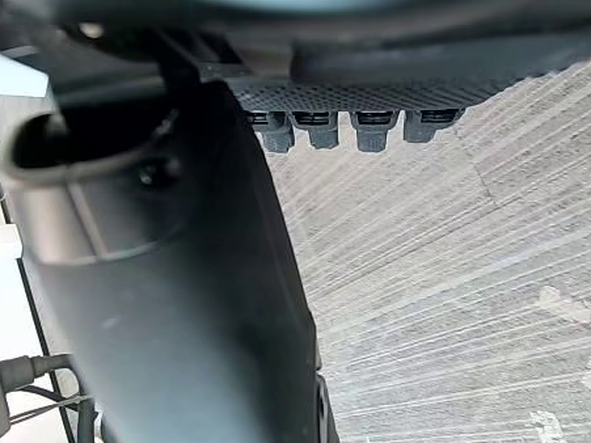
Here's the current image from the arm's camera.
What's the camera's distance to the point at (x=406, y=186), in centimetres?
71.9 centimeters
What's the camera's distance to the point at (x=358, y=358), in centimetres?
88.4 centimeters
What's the camera's distance to the point at (x=582, y=268), in centimetres?
52.7 centimeters
